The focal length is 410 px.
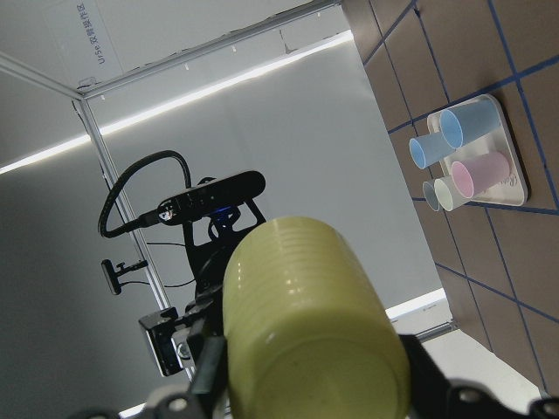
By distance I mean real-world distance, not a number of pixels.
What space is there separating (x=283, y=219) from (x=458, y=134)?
659 millimetres

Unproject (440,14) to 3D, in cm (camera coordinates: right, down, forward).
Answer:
(31.7, -38.8, 80.5)

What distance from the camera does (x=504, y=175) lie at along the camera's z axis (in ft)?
2.525

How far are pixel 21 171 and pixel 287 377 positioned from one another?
2.876 meters

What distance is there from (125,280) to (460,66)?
129.5 cm

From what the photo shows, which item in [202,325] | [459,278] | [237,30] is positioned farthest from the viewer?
[237,30]

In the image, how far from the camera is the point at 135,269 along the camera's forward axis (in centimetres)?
141.1

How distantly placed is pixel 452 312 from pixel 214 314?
4.522ft

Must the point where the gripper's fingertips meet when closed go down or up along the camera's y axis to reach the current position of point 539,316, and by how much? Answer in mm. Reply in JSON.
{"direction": "down", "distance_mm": 172}

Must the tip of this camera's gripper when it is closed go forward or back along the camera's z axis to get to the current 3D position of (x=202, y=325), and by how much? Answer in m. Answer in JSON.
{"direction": "forward", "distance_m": 0.071}

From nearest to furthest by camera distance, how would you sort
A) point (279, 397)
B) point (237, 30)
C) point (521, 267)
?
1. point (279, 397)
2. point (521, 267)
3. point (237, 30)

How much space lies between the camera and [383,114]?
1.357 m

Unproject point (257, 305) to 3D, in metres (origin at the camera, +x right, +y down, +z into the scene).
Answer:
(-0.008, 0.032, 0.134)

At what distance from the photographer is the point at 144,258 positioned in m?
1.444

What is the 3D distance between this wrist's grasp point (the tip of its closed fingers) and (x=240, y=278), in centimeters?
4.1

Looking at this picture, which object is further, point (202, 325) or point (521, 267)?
point (521, 267)

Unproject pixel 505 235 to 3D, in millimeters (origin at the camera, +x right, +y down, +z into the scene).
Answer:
(488, 56, 883)

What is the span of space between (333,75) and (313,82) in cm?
13.1

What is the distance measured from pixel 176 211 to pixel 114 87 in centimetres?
124.4

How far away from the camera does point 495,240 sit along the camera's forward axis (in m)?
0.937

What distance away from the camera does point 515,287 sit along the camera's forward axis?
0.923 metres

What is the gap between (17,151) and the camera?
8.129 ft

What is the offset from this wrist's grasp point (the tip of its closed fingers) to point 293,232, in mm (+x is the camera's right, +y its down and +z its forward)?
(-7, -48, 11)

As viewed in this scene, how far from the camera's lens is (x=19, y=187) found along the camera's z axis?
8.197 feet

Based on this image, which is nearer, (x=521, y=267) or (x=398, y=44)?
(x=521, y=267)

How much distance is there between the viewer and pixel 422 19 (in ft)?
2.885

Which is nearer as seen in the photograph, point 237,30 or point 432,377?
point 432,377
